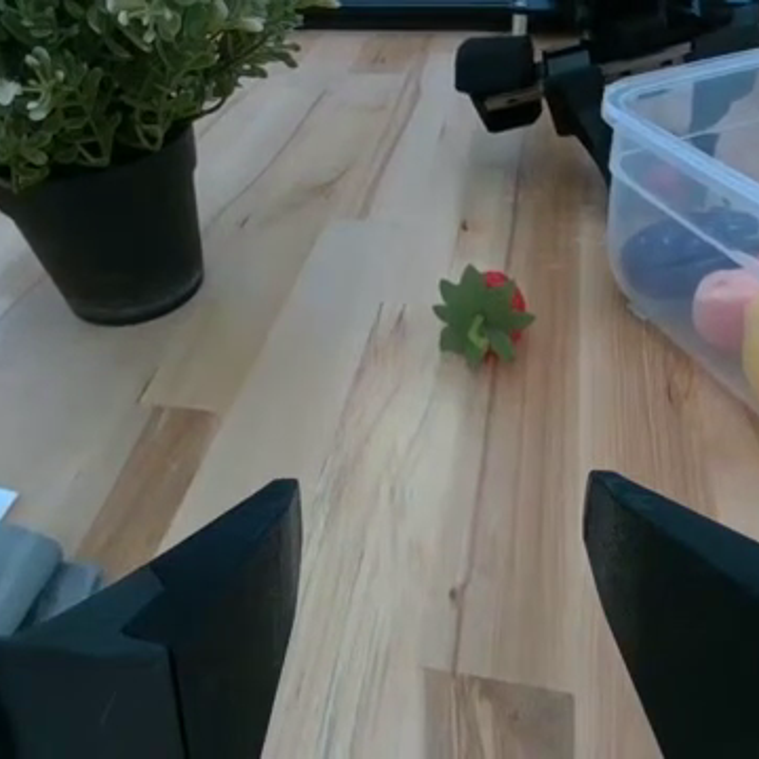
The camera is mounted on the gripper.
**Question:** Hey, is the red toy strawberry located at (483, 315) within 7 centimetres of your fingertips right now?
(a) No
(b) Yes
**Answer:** a

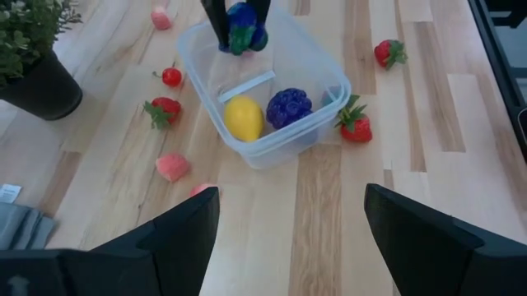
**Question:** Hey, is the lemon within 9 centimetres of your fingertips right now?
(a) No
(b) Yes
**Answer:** a

